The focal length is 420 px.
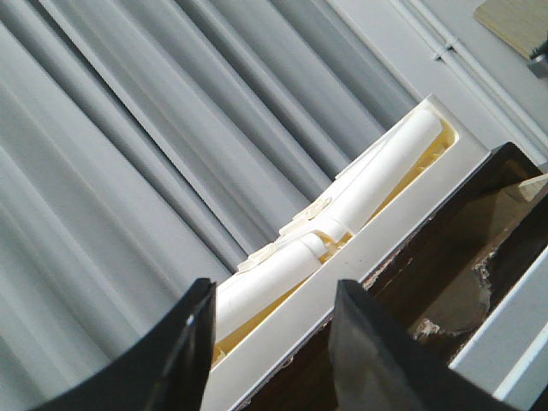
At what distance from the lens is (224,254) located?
83.8 cm

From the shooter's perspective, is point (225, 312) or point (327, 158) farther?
point (327, 158)

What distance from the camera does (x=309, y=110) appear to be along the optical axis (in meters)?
1.00

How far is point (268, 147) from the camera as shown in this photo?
0.94 m

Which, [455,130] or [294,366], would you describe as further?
[455,130]

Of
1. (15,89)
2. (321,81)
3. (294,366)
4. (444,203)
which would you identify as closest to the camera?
(294,366)

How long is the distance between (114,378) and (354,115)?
38.58 inches

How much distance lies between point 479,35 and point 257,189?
721 millimetres

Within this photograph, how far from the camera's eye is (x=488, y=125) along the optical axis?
106.7 cm

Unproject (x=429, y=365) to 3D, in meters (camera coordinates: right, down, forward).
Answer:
(0.026, 0.029, 0.070)

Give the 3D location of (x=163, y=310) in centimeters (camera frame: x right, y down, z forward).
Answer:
(-20.9, 22.8, 79.4)

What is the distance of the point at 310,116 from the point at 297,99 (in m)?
0.06

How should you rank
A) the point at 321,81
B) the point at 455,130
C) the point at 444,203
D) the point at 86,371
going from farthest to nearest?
1. the point at 321,81
2. the point at 86,371
3. the point at 455,130
4. the point at 444,203

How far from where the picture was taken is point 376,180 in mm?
337

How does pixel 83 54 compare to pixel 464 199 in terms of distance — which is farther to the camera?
pixel 83 54

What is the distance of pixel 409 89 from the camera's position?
1061 mm

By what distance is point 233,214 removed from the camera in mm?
868

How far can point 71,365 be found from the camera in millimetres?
730

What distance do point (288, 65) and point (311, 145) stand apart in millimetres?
202

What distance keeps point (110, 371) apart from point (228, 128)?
0.84 metres

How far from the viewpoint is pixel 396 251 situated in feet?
1.04

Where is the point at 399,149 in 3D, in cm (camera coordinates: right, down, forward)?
(10.3, -3.2, 34.9)

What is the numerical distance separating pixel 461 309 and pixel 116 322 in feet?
2.27
